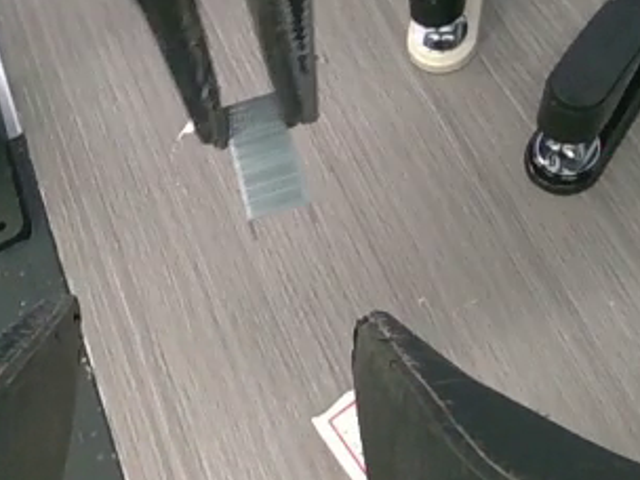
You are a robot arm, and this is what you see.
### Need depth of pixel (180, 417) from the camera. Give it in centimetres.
41.9 cm.

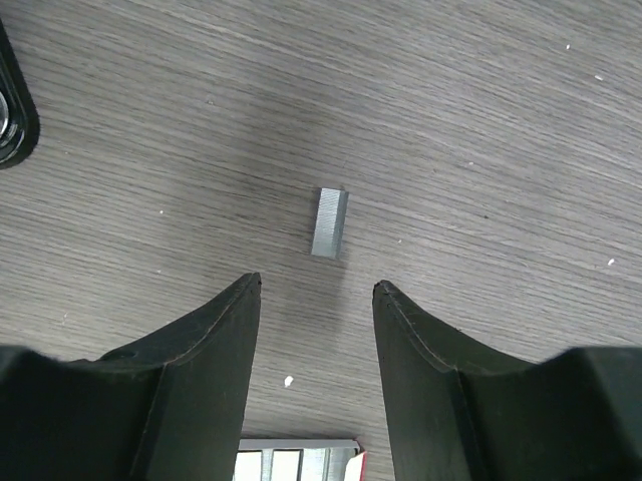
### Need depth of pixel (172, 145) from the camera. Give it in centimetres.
16.5 cm.

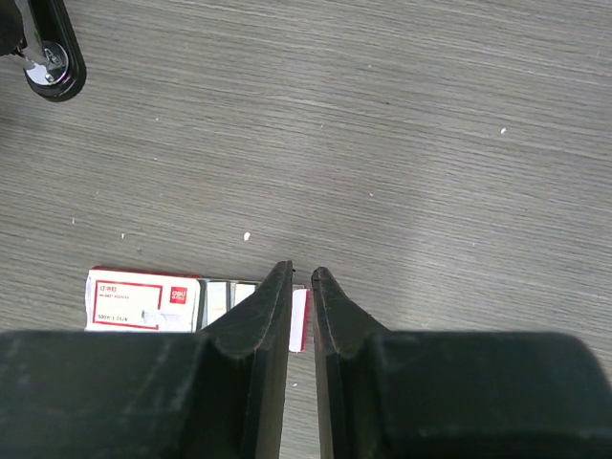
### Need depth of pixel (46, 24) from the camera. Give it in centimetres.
23.6 cm.

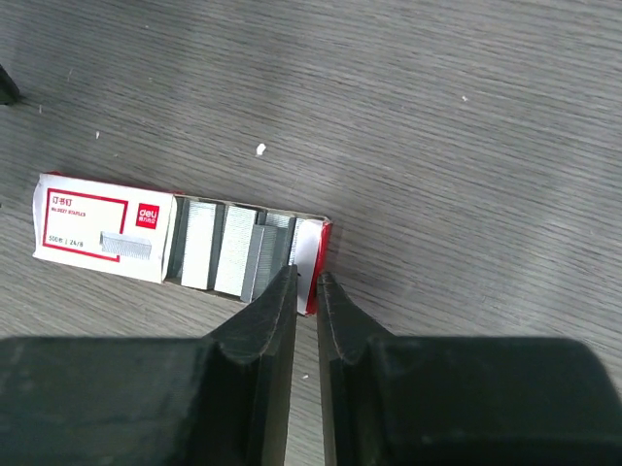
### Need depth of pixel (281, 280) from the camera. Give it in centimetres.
12.9 cm.

